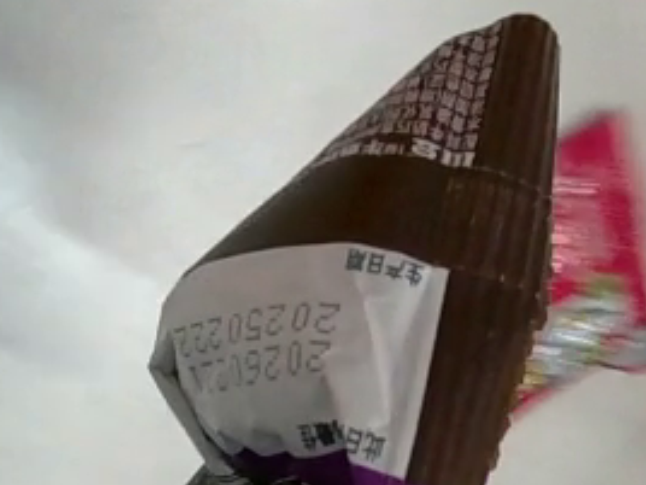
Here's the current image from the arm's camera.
1. How far away does the point at (181, 215) sit from the point where this was shot?
22.3 centimeters
2. Estimate the depth separation of the point at (39, 129) relative to the point at (365, 199).
8.6 centimeters
3. Find the distance between the point at (189, 150) and the point at (203, 85).
1.5 centimeters
4. Between the point at (203, 85) and the point at (372, 261), which is at greater depth?
the point at (203, 85)
5. Estimate how far from the lens the point at (189, 150) is.
21.6 centimeters
6. What distance separates the point at (44, 160) from the camera?
20.3 centimeters
